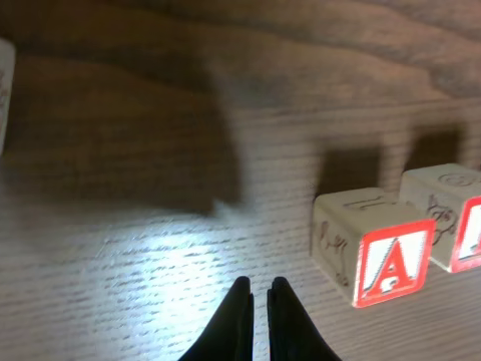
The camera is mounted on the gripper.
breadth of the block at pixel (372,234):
4 cm
